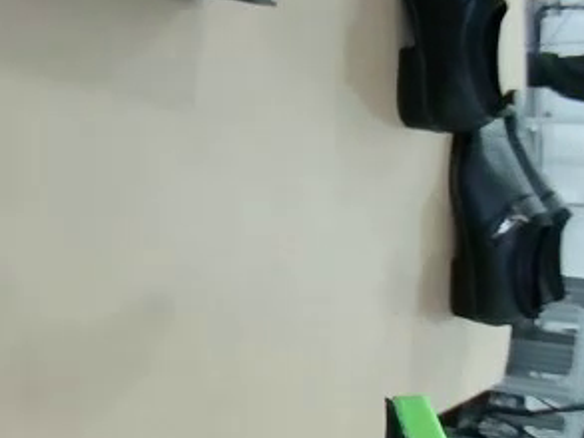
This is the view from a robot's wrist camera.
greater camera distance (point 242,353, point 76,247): point 242,353
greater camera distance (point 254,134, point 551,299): point 551,299
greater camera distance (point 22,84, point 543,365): point 543,365
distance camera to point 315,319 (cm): 58.7
